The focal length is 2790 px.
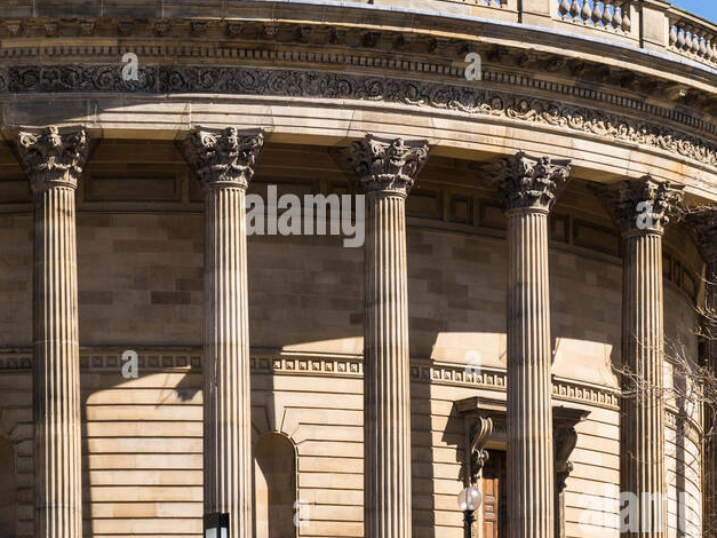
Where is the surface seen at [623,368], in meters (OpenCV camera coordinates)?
(5.37, 2.00, 56.62)

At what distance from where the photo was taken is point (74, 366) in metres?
52.4

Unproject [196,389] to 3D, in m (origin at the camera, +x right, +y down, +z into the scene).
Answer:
(-3.21, 2.38, 55.10)

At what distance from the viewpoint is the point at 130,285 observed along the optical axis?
55327 millimetres

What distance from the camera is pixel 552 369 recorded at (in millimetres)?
57684

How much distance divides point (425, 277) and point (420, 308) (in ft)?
2.38

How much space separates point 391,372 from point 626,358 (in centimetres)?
605

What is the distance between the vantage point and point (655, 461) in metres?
56.7

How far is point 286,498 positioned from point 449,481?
11.1ft

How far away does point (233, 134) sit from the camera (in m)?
53.1

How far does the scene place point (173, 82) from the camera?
175 feet

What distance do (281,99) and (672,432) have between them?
1292 centimetres

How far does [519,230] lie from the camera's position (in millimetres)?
55168

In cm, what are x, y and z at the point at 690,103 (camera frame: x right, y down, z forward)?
(684, -341, 5771)

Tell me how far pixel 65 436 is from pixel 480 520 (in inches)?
367

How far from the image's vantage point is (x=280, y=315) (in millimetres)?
55886

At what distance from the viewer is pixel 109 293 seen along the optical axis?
2174 inches

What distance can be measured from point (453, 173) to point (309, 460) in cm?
680
